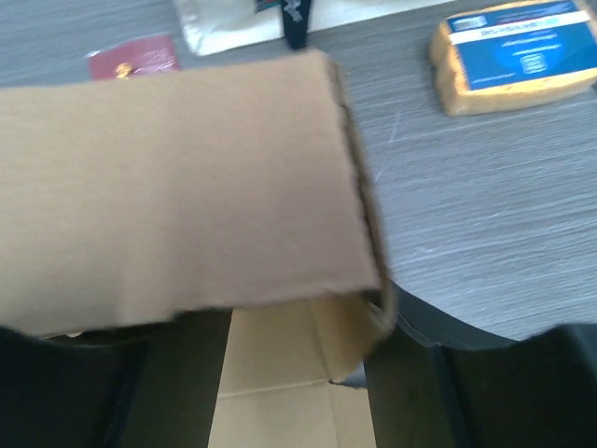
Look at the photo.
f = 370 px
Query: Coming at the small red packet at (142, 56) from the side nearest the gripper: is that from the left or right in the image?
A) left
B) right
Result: B
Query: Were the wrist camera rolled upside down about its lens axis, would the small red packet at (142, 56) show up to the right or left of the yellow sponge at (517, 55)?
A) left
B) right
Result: B
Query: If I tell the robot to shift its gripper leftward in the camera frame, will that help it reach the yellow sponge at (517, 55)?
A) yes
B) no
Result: B
